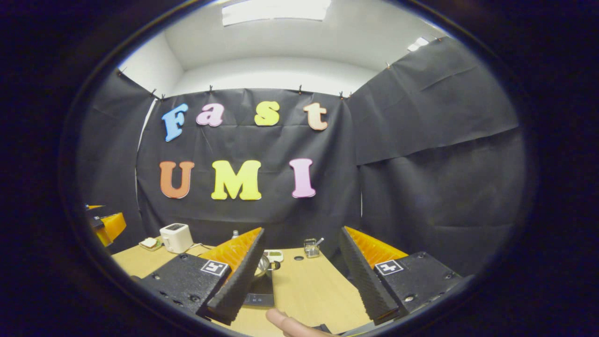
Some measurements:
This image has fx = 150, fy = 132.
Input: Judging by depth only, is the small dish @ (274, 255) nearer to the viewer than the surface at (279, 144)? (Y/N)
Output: Y.
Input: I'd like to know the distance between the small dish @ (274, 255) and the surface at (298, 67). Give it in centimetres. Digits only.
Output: 231.9
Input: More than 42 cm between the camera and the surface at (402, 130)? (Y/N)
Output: Y.
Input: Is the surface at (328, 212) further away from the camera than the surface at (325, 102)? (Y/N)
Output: N.
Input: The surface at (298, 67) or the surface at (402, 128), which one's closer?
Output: surface at (402, 128)
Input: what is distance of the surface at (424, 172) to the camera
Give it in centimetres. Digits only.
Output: 52.2
